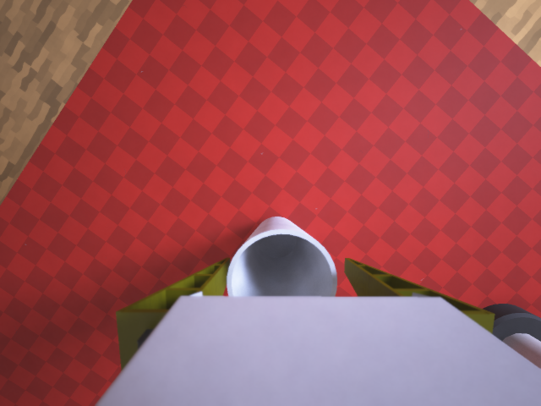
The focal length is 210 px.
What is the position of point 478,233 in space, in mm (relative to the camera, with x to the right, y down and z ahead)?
(229, 33, 234)

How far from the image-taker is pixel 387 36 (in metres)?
0.211

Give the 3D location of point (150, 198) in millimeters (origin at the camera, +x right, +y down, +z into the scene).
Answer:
(-128, -5, 228)

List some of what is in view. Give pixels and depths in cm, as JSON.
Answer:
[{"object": "cup", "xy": [281, 264], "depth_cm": 21.8}]

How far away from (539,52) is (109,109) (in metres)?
1.535

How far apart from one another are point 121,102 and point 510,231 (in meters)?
0.437

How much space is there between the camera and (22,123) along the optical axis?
2.978 feet

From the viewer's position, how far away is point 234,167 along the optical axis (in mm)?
225

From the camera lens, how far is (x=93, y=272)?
23.7 centimetres

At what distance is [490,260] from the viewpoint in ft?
0.777

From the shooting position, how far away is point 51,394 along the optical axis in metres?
0.254

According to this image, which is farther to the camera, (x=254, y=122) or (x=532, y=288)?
(x=532, y=288)

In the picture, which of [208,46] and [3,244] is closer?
[208,46]

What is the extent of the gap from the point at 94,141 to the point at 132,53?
97mm

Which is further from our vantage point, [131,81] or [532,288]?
[532,288]

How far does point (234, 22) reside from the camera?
8.25 inches

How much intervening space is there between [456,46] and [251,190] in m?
0.251

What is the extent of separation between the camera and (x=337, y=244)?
0.235m
